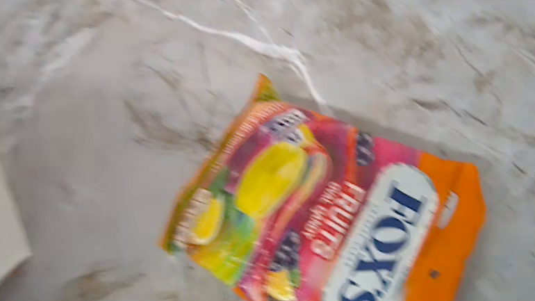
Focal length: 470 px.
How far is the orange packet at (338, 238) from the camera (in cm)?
26.3
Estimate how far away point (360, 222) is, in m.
0.259
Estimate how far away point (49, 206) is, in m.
0.348
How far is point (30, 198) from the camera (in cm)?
35.6
